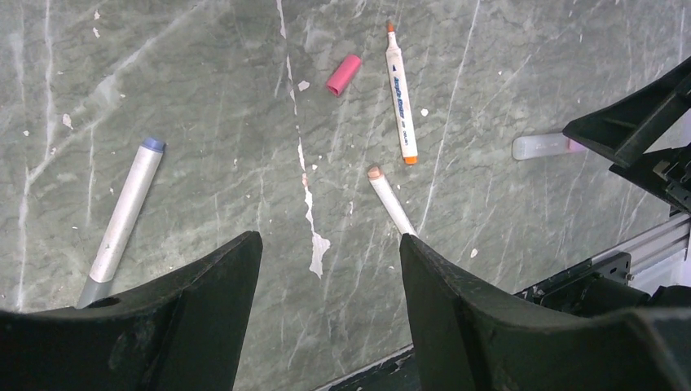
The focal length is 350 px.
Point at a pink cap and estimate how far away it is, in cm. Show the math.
Position in the image: (344, 73)
Edges: (330, 91), (357, 57)
Span in pixels = sqrt((357 - 330)^2 + (91 - 57)^2) = 43 px
Real span ≈ 3.2 cm
Depth = focal length * real span / span in pixels = 350 * 3.2 / 43 = 26.0 cm
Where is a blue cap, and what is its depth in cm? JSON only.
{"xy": [151, 144], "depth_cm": 21.1}
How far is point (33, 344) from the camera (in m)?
0.05
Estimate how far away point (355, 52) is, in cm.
26.8
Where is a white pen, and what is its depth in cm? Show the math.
Position in the image: (394, 57)
Edges: (388, 22), (411, 163)
Span in pixels = sqrt((411 - 388)^2 + (163 - 22)^2) = 143 px
Real span ≈ 11.4 cm
Depth = focal length * real span / span in pixels = 350 * 11.4 / 143 = 27.9 cm
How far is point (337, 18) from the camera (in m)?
0.26
